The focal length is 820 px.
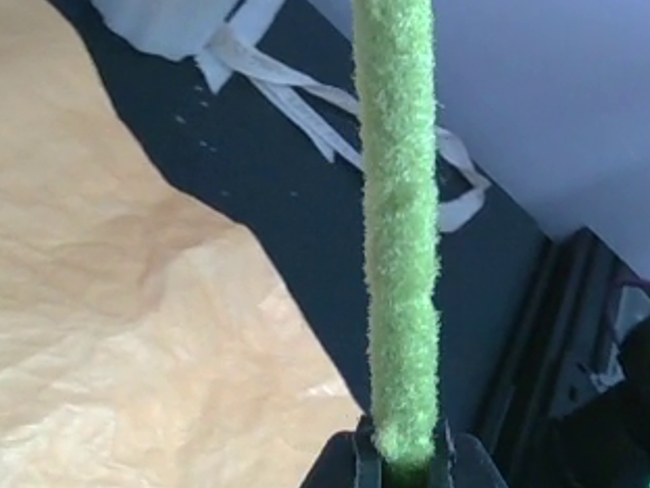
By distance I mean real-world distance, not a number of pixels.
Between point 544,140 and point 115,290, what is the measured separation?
0.489m

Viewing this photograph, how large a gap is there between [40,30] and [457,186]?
13.63 inches

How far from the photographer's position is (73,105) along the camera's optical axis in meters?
0.461

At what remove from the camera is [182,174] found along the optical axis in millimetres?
487

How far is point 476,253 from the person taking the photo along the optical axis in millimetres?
634

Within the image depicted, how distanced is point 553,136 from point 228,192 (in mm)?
376

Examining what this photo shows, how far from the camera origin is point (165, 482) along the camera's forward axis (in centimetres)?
35.8

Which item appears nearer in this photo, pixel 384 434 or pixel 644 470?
pixel 384 434

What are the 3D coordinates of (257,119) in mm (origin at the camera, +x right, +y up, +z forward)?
(-46, 86, 567)

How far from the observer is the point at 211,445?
1.245ft

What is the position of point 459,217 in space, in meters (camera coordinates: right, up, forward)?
(0.106, 0.021, 0.638)

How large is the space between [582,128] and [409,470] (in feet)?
2.318

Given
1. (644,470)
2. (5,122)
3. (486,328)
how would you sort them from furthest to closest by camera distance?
1. (486,328)
2. (644,470)
3. (5,122)

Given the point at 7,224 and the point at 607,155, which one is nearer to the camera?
the point at 7,224

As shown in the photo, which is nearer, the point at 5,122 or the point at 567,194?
the point at 5,122

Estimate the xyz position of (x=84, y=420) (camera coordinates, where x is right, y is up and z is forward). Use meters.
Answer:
(-0.098, -0.072, 0.351)

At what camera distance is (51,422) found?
1.123 ft

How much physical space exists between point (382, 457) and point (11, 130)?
1.274ft

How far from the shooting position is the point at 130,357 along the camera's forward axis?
0.377 metres

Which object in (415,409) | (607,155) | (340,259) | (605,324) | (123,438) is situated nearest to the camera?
(415,409)

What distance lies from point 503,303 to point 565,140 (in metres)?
0.216

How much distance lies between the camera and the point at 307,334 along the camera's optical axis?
1.441 feet

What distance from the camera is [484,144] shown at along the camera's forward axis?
0.781 meters
